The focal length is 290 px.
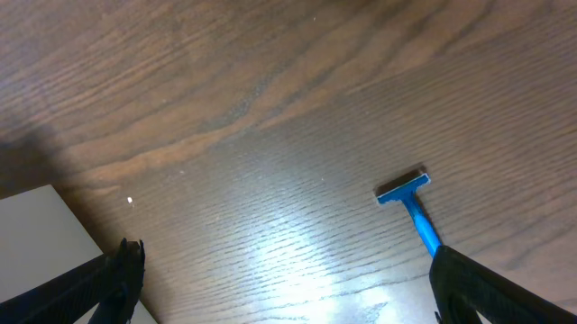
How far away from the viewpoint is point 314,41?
21.8cm

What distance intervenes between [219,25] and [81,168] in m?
0.183

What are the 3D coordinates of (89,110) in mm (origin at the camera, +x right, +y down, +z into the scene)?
(-173, -45, 255)

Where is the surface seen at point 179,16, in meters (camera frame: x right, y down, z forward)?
(-0.083, -0.113, 0.227)

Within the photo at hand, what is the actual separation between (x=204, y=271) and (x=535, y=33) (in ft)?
1.054

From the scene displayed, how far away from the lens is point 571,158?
0.692 ft

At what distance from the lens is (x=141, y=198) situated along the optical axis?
0.877 ft

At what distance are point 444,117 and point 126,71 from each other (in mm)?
257

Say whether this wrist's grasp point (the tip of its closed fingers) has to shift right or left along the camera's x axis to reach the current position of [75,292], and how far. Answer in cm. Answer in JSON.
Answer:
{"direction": "left", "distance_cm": 4.8}

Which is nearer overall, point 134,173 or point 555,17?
point 555,17

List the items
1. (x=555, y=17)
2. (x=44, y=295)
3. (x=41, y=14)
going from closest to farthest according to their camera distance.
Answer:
1. (x=44, y=295)
2. (x=555, y=17)
3. (x=41, y=14)

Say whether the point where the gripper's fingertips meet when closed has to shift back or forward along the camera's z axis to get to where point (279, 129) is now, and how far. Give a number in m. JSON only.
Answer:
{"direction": "forward", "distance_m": 0.141}

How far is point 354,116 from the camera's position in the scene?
0.740 feet

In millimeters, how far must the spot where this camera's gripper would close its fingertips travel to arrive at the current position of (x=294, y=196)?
152

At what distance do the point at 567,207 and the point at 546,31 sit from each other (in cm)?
12.9

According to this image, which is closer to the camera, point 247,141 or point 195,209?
point 247,141

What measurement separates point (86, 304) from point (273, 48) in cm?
19.9

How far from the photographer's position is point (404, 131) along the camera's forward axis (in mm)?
223

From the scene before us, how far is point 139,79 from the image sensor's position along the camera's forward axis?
0.797ft

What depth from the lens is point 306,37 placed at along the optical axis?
8.58 inches

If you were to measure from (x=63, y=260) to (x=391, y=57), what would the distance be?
0.315 metres

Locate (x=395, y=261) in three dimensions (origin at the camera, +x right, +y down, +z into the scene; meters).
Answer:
(0.093, 0.085, 0.246)

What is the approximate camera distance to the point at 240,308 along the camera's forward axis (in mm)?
278

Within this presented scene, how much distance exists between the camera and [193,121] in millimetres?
244

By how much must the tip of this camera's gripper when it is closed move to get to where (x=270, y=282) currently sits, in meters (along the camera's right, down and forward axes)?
(-0.013, 0.077, 0.173)

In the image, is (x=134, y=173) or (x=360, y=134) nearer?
(x=360, y=134)

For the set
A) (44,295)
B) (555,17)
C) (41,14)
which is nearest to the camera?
(44,295)
